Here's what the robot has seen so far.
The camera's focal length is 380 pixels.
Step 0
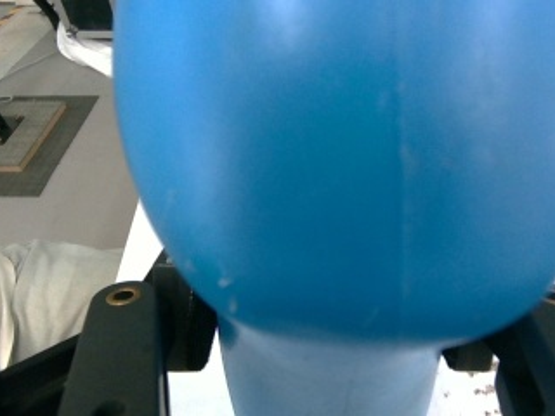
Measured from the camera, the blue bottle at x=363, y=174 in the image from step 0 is 4.4 cm away.
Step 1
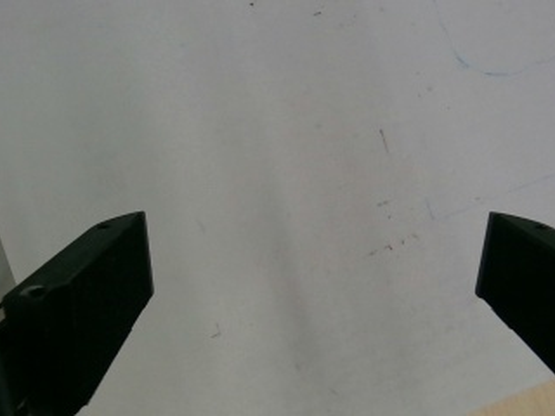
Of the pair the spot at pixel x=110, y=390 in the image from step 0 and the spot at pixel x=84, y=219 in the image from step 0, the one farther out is the spot at pixel x=84, y=219 in the image from step 0.
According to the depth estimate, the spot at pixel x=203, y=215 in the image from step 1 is 22.8 cm from the camera.
